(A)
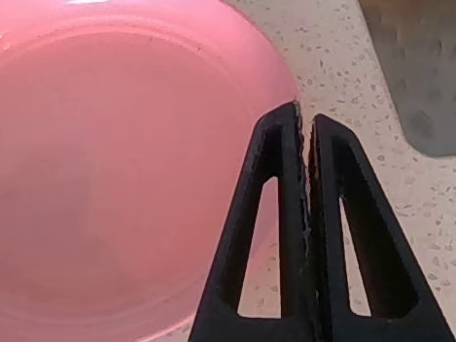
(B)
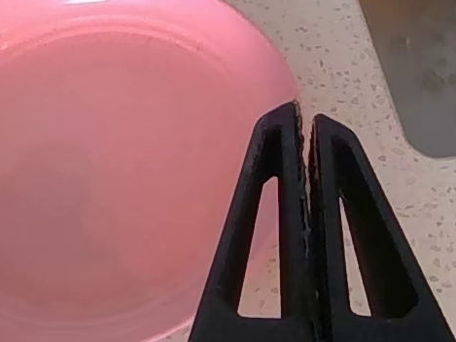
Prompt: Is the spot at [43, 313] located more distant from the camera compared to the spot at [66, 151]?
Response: no

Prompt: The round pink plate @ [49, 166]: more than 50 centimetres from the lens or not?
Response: no

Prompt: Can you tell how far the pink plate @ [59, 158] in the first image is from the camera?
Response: 31.2 centimetres

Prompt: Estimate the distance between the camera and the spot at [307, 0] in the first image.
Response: 36.5 centimetres

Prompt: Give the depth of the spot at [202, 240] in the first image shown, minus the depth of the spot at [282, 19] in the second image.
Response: -6.8 centimetres

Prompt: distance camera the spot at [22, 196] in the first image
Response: 30.3 centimetres

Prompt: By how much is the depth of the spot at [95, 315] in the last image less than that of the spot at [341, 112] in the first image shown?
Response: 5.3 centimetres

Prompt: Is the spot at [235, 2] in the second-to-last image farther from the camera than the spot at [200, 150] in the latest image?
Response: yes

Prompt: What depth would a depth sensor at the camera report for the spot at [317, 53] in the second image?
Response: 34.2 centimetres

